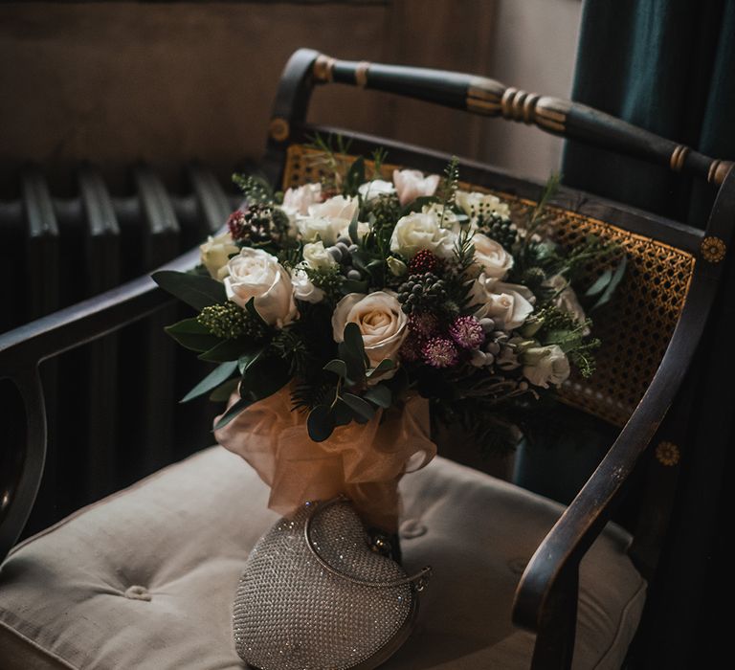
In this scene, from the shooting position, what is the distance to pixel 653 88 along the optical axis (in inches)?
43.0

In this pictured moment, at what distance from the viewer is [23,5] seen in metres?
1.44

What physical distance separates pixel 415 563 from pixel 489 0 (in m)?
1.06

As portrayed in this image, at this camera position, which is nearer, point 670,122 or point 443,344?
point 443,344

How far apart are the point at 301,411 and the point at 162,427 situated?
684 millimetres

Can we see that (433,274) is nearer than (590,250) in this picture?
Yes

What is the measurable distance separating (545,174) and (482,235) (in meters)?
0.69

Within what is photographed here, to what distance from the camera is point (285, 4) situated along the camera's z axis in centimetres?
165

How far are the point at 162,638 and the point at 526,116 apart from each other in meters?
0.70

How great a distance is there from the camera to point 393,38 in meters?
1.74

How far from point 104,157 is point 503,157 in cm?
70

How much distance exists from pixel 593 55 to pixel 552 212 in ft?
0.72

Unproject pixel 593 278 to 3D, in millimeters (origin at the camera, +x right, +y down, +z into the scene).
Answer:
(254, -64, 1050)

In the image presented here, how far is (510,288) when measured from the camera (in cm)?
91

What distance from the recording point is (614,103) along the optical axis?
3.77 feet

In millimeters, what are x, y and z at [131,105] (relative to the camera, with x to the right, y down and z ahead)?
(-401, -390, 1588)

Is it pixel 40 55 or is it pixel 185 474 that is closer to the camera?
pixel 185 474

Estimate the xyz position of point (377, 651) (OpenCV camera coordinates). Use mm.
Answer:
(9, 290, 857)

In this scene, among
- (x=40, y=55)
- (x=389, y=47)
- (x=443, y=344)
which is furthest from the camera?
(x=389, y=47)

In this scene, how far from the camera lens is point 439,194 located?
3.55ft

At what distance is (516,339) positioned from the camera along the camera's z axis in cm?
87

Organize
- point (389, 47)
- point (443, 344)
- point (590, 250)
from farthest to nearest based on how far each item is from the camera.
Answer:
1. point (389, 47)
2. point (590, 250)
3. point (443, 344)

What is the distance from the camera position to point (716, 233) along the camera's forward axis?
36.4 inches
